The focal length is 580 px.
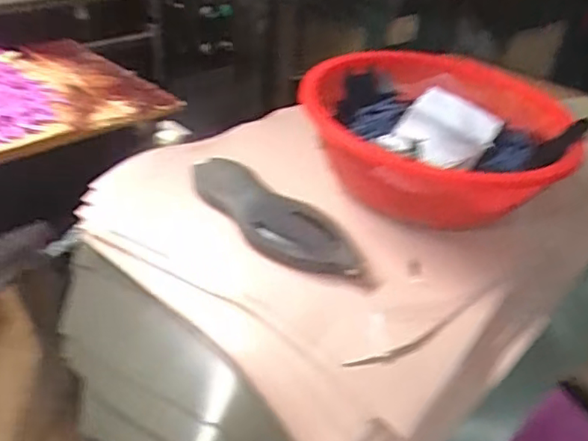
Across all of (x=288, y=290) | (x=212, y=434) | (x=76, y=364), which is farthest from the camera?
(x=76, y=364)

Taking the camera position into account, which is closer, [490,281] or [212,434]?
[212,434]

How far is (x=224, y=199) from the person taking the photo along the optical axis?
833mm

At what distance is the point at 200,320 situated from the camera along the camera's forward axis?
0.72m

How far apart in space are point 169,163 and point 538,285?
59.7cm

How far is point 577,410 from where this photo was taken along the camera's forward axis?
116.7 cm

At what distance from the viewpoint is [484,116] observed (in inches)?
31.09

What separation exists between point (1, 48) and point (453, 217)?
100.6cm

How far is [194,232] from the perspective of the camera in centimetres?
82.4

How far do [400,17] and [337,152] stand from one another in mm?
1117

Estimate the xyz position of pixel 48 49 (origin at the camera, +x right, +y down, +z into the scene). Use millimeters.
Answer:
(-534, -371, 1240)

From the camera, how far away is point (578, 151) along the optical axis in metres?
0.76

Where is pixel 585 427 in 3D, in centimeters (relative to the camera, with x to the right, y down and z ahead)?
(57.3, 40.8, 115.3)

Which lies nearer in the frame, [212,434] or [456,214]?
[212,434]

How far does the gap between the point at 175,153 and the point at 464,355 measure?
22.64 inches

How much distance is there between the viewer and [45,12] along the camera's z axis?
129.6cm

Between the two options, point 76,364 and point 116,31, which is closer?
point 76,364

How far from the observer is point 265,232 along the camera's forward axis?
782 millimetres

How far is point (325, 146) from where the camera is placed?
78.0 centimetres

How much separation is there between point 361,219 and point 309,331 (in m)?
0.21

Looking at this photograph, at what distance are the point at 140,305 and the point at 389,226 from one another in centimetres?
38.5

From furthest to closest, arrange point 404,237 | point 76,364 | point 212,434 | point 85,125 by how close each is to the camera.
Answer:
point 85,125
point 76,364
point 404,237
point 212,434

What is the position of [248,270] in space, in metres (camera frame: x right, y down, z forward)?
(-0.060, 0.066, 0.753)
